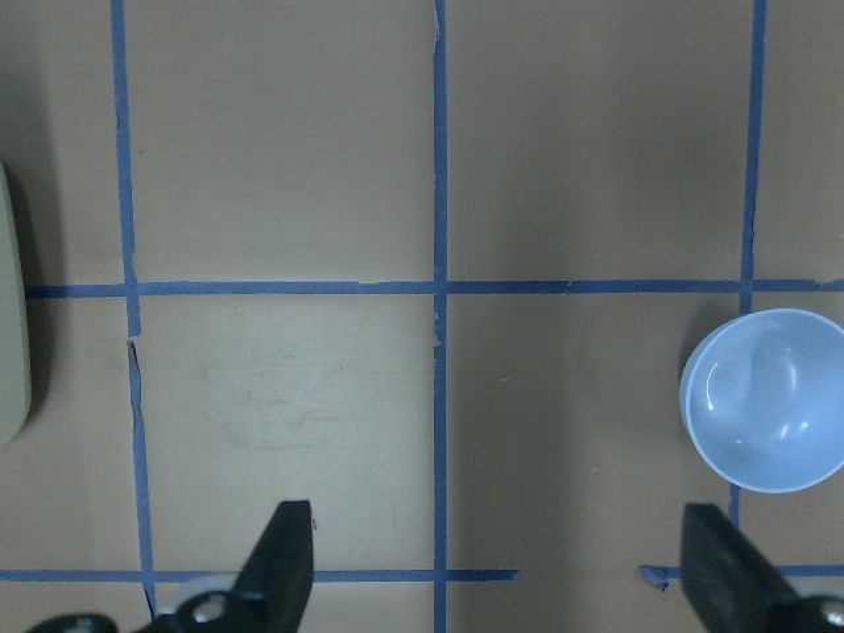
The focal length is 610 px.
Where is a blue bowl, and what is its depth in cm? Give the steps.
Location: (762, 379)
Edge pixels: (761, 311), (761, 491)
Apparent span = 491 - 311 = 180 px
True span ≈ 13.0 cm
Distance = focal length * true span / apparent span = 610 * 13.0 / 180 = 44.1 cm
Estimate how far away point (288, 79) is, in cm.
46.4
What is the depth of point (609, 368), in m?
0.488
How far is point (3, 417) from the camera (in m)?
0.460
